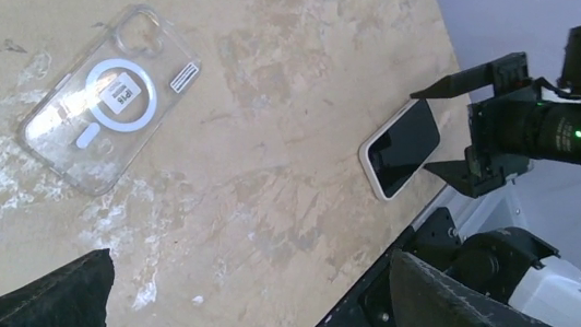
the translucent phone case breadth = 3in.
camera range to the translucent phone case = 14in.
